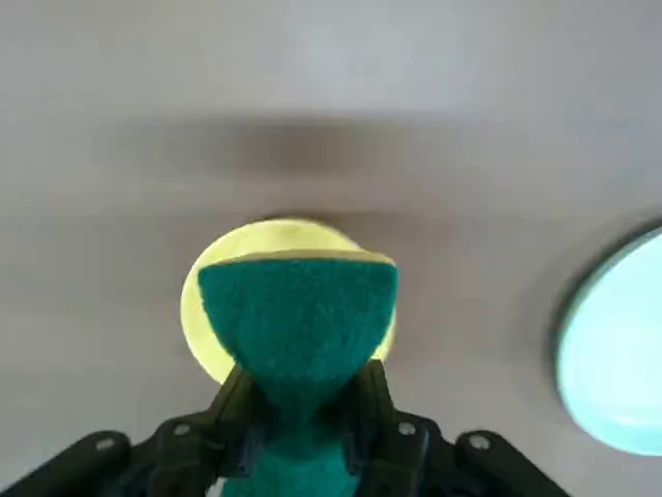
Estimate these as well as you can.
<question>what is distance of the spot at (424,123) to the camera
[metres] Answer in JSON.</question>
<answer>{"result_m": 0.226}</answer>
<question>depth of the spot at (533,383)
[metres] Answer in JSON.</question>
<answer>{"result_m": 0.288}</answer>
<question>Less than 0.07 m between the lens and the spot at (353,452)? Answer in JSON.</question>
<answer>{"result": false}</answer>
<question>The spot at (371,476) or the spot at (17,253), farther from camera? Answer in JSON.</question>
<answer>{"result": "spot at (17,253)"}</answer>
<question>Can you tell how far the spot at (286,276) is from the camera (metres)? Answer in JSON.</question>
<answer>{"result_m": 0.114}</answer>
<question>distance the spot at (424,123) and the spot at (286,276)
[metres] Answer in JSON.</question>
<answer>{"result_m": 0.152}</answer>
<question>The spot at (357,307): less than 0.2 m from camera? Answer in JSON.</question>
<answer>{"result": true}</answer>
